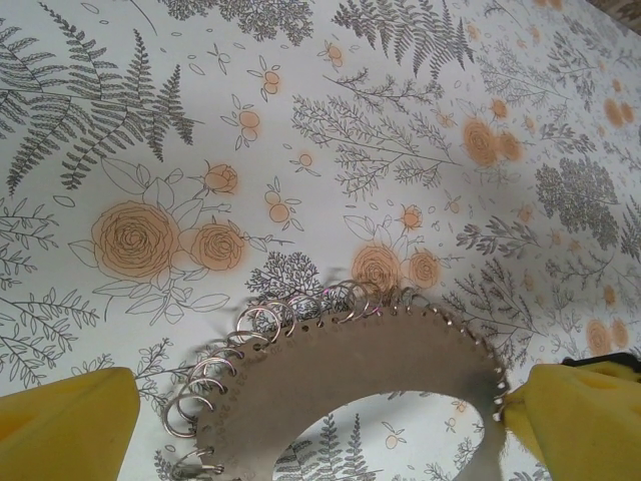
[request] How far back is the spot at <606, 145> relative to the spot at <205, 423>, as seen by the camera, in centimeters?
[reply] 27.5 cm.
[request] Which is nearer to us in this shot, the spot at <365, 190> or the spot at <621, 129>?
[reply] The spot at <365, 190>.
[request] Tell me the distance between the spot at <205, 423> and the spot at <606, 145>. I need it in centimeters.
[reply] 52.6 cm.
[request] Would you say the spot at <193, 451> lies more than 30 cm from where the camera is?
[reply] No.
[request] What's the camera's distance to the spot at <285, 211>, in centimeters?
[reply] 23.9 cm.
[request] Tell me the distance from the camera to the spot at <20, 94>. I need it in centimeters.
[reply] 18.5 cm.
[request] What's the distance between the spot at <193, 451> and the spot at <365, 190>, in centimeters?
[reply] 18.5 cm.
